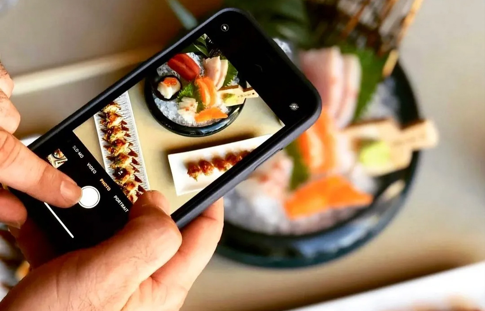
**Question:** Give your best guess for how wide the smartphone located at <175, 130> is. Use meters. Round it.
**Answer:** It measures about 0.08 meters.

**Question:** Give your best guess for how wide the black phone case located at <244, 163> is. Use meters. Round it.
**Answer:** It measures about 0.09 meters.

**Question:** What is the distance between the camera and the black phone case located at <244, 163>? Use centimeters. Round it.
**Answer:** It's 33 centimeters away.

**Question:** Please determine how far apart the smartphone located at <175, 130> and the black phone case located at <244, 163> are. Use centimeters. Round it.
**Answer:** Roughly 4 centimeters.

